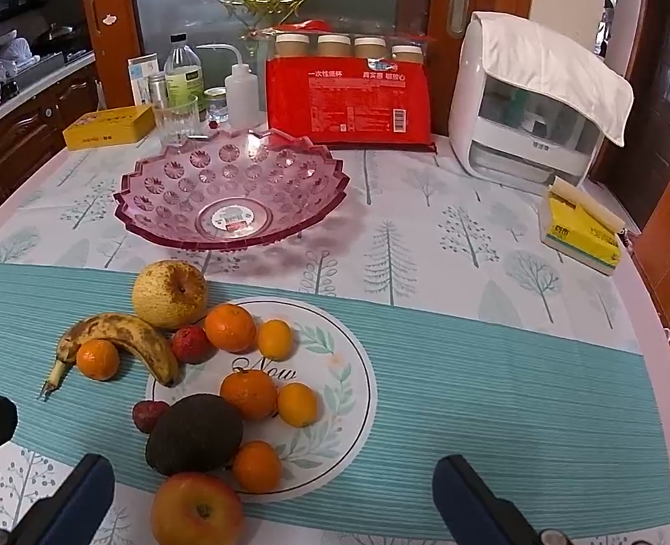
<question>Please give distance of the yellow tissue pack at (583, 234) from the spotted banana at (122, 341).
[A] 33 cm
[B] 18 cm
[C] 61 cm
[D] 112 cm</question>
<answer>[C] 61 cm</answer>
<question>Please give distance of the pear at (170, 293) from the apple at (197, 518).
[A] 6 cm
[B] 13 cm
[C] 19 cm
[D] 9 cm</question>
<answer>[C] 19 cm</answer>
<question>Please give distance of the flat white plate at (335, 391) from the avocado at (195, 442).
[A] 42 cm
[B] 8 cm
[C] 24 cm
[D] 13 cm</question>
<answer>[D] 13 cm</answer>
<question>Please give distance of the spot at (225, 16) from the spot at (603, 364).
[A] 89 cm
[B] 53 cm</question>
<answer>[A] 89 cm</answer>
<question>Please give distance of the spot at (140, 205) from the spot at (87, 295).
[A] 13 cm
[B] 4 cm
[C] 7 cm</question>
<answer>[A] 13 cm</answer>
